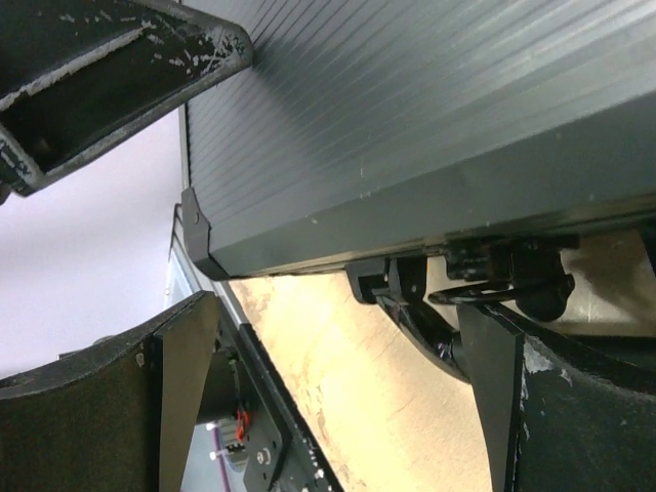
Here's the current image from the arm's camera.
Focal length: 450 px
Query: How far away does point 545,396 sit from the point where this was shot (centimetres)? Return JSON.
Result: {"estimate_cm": 8}
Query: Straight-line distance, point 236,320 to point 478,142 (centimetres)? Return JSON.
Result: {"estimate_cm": 40}
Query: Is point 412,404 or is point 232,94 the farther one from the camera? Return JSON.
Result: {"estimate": "point 412,404"}
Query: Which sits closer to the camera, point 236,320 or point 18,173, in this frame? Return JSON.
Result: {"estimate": "point 18,173"}
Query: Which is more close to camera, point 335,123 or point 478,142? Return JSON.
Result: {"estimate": "point 478,142"}
